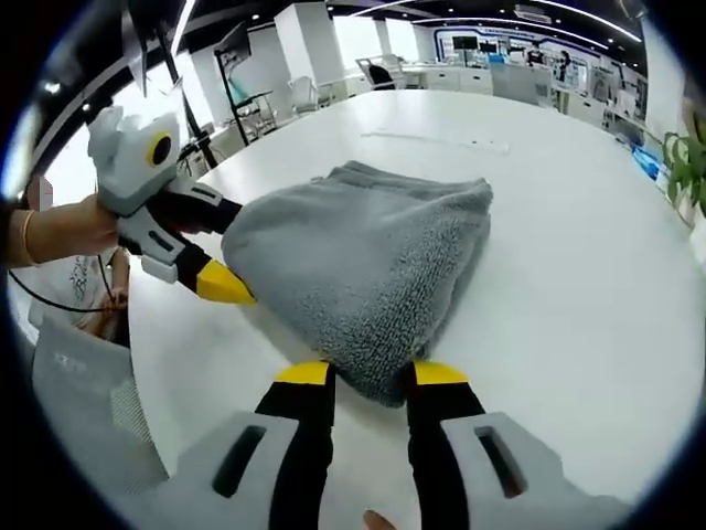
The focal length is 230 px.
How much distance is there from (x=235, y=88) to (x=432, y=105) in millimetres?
1668

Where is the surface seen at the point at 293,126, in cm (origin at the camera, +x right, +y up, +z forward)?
(-24.2, 44.7, 67.7)

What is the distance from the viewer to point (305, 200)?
0.661ft

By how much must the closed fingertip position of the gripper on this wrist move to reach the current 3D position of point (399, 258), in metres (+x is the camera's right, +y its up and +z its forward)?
(0.010, 0.055, 0.010)

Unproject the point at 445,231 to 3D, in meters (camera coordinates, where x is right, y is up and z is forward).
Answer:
(0.051, 0.017, 0.141)

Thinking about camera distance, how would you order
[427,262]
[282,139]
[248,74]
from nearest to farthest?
[427,262] → [282,139] → [248,74]

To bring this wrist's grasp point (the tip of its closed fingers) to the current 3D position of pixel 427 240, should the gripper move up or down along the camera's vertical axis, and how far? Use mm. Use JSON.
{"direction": "up", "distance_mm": 66}

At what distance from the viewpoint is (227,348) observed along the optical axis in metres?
0.16

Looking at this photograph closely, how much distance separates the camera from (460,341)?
13.7 centimetres

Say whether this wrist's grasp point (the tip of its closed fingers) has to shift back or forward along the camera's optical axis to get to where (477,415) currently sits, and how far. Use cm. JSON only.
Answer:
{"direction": "back", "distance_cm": 6.9}

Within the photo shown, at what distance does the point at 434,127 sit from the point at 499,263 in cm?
36.2

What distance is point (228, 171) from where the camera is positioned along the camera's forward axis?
503 mm

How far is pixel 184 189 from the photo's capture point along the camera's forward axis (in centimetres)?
16.2

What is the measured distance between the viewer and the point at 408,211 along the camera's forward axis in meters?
0.17

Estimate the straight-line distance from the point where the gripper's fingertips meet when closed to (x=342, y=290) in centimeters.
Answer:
4.4

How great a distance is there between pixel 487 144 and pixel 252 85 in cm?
480.0

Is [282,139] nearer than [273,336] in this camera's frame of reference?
No

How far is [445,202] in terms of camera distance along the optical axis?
160mm

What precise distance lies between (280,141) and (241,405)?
0.63 metres

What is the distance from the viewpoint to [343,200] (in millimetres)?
211

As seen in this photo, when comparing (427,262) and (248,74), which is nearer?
(427,262)

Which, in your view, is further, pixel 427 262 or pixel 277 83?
pixel 277 83

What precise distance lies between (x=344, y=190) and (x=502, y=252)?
0.16 m

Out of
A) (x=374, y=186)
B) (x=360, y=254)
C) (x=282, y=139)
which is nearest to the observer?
(x=360, y=254)

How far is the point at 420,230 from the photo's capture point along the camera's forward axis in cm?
15.0

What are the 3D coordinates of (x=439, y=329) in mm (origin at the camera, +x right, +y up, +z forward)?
(50, -48, 146)

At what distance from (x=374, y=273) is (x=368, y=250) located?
0.02 meters
